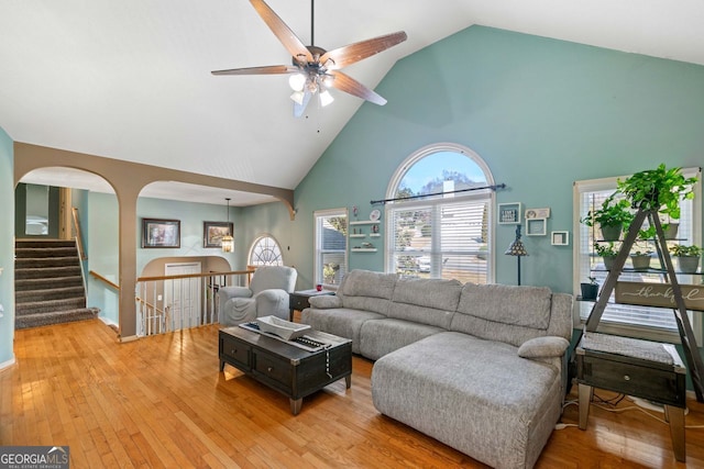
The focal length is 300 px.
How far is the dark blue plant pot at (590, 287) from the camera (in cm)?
269.3
